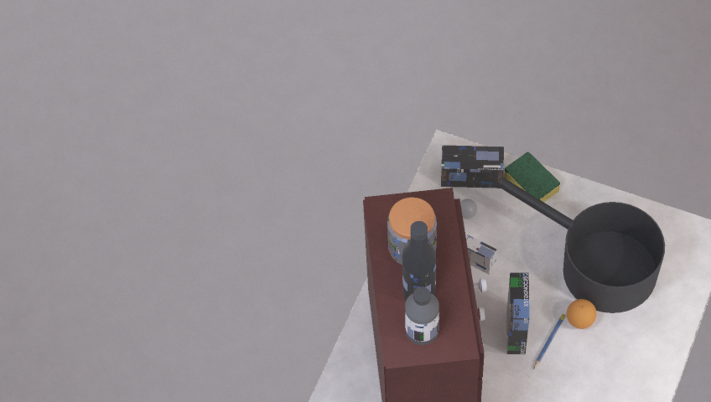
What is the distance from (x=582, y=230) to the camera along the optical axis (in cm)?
361.9

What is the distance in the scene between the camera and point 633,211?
356.7 centimetres

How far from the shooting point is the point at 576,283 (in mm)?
3528

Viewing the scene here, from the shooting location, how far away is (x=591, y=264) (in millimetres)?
3616

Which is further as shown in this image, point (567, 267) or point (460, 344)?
point (567, 267)

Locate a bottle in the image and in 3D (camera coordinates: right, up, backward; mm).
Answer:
[418,261], at (111, -106, -3045)

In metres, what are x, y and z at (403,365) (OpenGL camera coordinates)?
(0.086, -0.295, -3.114)

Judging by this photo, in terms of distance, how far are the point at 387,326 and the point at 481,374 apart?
8.15 inches

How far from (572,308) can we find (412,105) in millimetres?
1311

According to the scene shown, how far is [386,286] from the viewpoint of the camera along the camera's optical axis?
3.199m

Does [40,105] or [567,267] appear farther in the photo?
[40,105]

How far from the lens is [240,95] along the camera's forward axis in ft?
15.539

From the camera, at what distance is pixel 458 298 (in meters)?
3.180

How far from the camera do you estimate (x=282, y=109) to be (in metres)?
4.709

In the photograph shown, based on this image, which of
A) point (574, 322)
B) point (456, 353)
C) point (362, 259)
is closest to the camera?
point (456, 353)

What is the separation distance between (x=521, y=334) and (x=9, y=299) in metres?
1.566

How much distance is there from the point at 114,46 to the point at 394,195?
176.0cm

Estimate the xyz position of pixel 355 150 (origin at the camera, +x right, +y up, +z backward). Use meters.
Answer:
(0.001, 0.135, -4.633)
